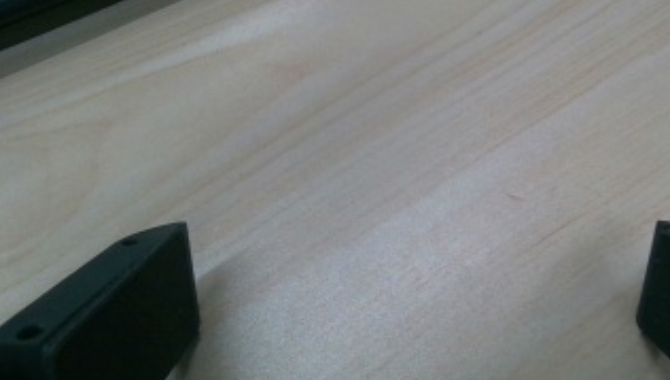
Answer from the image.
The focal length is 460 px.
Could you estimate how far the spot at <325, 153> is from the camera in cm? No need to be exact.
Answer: 13
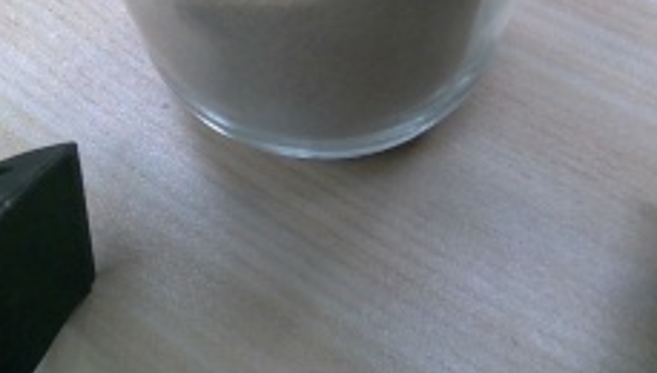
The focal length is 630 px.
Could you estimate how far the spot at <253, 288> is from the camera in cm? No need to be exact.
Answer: 8
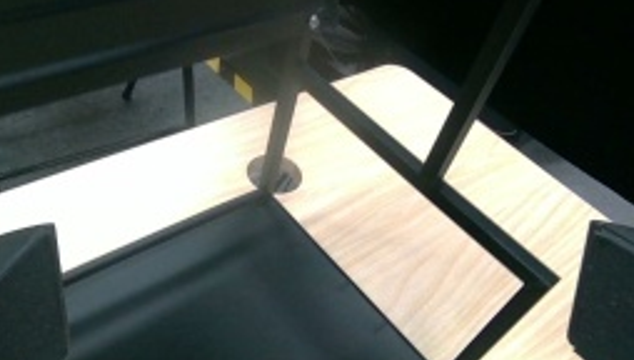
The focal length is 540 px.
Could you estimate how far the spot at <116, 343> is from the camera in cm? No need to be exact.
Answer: 30
